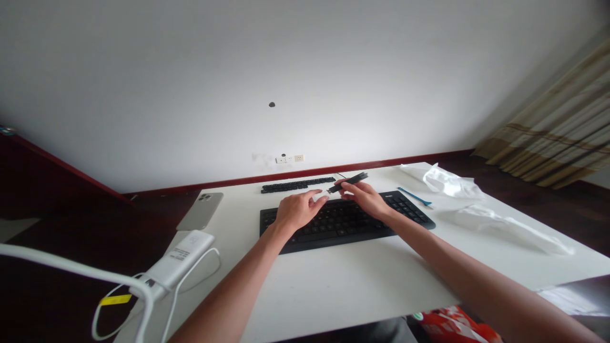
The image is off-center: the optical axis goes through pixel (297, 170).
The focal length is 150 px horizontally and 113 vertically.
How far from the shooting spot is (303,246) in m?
0.328

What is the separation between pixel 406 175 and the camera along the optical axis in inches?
21.13

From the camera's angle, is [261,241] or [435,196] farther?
[435,196]

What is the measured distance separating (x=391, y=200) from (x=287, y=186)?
1.058 feet

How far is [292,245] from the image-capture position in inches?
13.05

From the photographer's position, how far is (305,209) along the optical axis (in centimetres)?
32.9

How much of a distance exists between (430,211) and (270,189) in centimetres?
47.7

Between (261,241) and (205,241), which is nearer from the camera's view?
(261,241)

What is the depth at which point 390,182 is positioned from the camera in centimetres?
51.7

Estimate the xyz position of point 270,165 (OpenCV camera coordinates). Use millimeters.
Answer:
(-261, -65, 1445)

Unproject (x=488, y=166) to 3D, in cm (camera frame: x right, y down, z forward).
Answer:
(201.8, -6.6, 154.4)

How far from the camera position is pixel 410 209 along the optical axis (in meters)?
0.393

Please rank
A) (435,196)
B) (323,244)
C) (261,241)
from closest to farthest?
1. (261,241)
2. (323,244)
3. (435,196)

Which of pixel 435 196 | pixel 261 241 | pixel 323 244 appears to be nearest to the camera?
pixel 261 241

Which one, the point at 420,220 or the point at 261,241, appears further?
the point at 420,220

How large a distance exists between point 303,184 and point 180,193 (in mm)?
1649

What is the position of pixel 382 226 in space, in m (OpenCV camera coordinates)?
(0.206, 0.177, 0.356)

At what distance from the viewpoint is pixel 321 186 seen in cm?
51.8

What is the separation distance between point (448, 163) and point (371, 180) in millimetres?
2078

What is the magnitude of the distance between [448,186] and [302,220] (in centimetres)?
49.3

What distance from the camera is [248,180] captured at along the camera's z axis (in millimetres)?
1397

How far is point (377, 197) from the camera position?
1.056 ft

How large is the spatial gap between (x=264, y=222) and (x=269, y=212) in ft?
0.113
